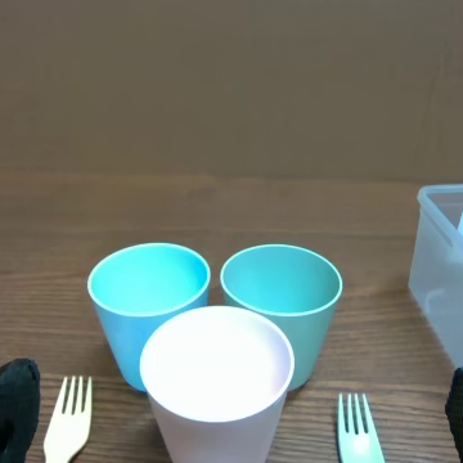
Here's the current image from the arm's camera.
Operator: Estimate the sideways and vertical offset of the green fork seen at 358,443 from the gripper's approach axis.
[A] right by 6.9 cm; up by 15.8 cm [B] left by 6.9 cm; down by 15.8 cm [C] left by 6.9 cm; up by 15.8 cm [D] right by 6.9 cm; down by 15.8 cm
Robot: D
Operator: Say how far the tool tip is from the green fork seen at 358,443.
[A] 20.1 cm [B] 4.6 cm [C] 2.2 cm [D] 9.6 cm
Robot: A
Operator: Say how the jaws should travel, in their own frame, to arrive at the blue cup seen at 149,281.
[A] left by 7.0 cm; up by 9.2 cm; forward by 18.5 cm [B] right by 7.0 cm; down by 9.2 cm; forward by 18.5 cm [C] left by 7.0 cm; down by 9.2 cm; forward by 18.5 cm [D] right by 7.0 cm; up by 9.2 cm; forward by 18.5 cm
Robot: C
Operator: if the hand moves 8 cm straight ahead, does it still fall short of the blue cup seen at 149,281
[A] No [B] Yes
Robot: B
